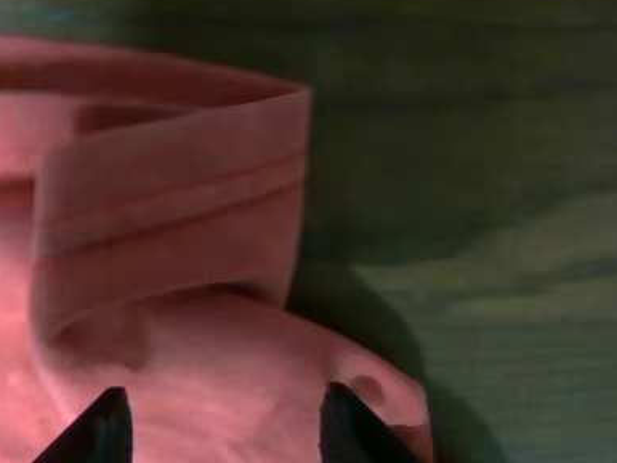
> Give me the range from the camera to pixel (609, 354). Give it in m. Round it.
0.17 m
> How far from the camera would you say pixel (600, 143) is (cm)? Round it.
14 cm
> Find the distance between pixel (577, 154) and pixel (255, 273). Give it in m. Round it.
0.09 m
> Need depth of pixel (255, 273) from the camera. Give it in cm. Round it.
12 cm
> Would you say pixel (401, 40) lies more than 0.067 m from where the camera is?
yes
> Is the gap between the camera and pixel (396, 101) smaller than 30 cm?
yes
